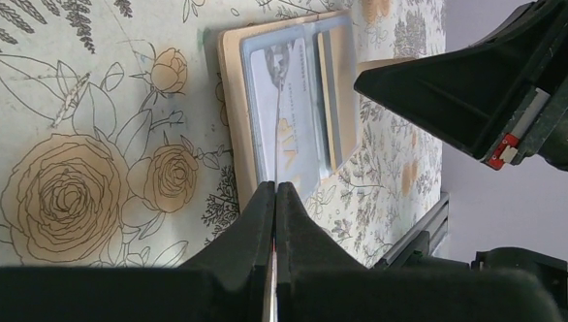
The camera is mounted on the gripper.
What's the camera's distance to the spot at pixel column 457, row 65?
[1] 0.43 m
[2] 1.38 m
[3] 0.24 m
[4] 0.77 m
3

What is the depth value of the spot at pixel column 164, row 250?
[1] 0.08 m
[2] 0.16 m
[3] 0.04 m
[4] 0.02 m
2

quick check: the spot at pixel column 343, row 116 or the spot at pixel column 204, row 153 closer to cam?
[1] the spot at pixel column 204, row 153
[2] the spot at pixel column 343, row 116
1

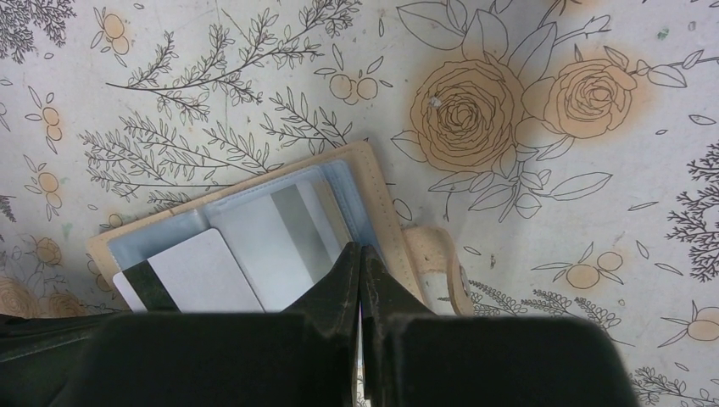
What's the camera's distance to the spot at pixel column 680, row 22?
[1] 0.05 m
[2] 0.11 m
2

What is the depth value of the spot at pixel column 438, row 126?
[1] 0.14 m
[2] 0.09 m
1

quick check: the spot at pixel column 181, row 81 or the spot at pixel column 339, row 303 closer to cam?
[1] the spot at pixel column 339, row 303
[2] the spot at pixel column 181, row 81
1

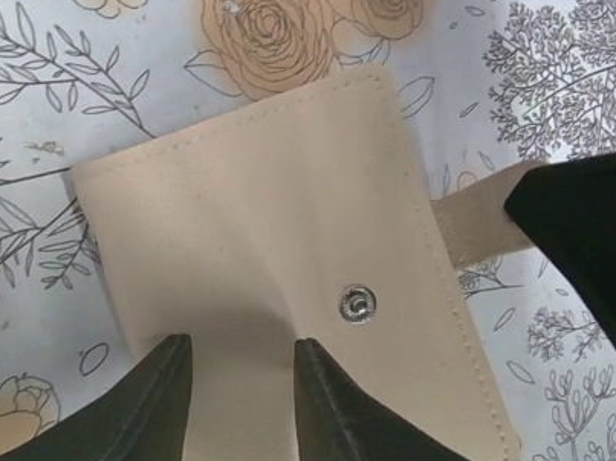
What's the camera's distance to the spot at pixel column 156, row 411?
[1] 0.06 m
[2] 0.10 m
2

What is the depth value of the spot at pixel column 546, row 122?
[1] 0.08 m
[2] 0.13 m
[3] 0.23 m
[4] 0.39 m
3

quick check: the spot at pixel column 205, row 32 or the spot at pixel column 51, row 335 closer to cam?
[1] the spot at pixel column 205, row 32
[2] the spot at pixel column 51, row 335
2

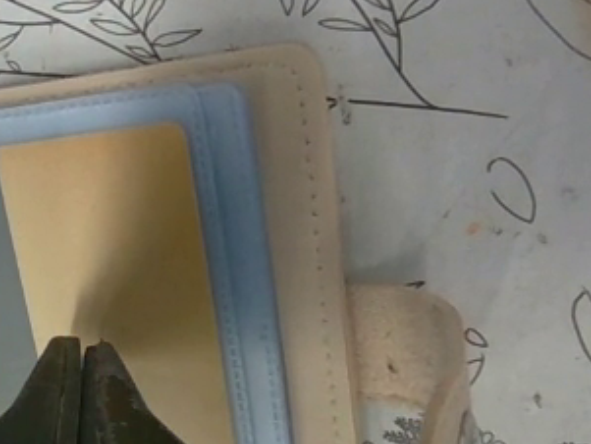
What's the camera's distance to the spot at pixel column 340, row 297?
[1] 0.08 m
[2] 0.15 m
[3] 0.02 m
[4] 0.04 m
2

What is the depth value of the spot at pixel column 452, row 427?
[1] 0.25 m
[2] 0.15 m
2

